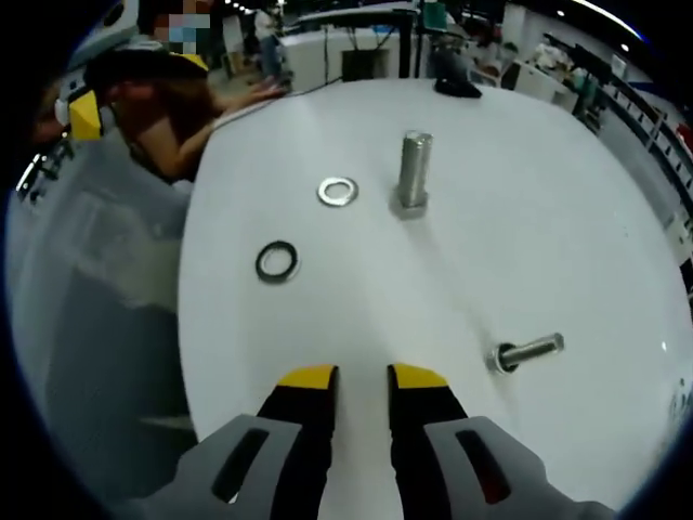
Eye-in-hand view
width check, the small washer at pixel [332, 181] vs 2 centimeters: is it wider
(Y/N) Y
